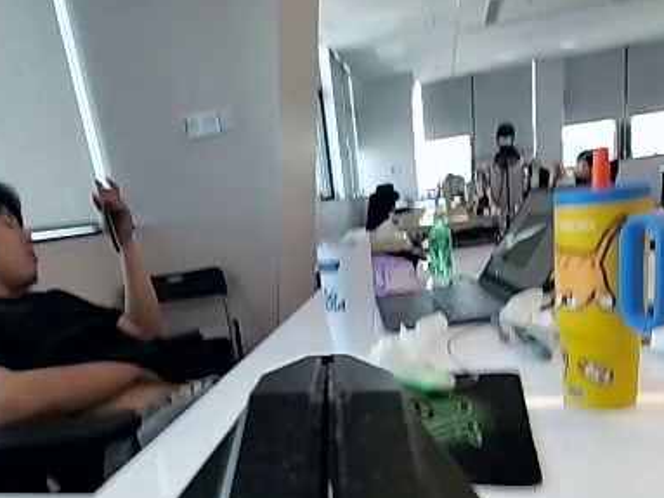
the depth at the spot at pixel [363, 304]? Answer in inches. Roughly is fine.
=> About 32 in from the camera.
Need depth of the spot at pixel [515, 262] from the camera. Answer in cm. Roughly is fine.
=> It's about 110 cm away.
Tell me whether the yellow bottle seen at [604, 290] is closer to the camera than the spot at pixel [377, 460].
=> no
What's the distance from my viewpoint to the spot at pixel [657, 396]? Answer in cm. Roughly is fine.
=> That's 53 cm.
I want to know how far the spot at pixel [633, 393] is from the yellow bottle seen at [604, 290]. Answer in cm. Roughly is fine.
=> roughly 12 cm
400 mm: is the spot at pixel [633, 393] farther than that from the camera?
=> yes
